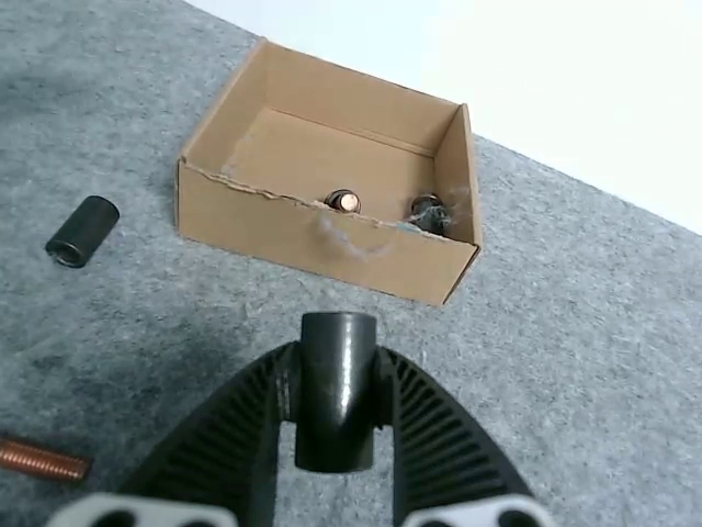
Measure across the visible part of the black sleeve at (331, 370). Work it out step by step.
Real size: about 3.7 cm
Endpoints: (331, 312), (331, 472)
Size in the image = 472 - 312 = 160 px
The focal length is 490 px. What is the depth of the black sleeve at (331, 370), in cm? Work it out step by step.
Distance from the camera = focal length * real size / size in the image = 490 * 3.7 / 160 = 11.3 cm
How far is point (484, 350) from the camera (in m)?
0.265
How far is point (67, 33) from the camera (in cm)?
36.5
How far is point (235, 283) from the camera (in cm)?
24.9
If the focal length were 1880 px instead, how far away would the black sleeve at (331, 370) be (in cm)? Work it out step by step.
Distance from the camera = focal length * real size / size in the image = 1880 * 3.7 / 160 = 43.5 cm
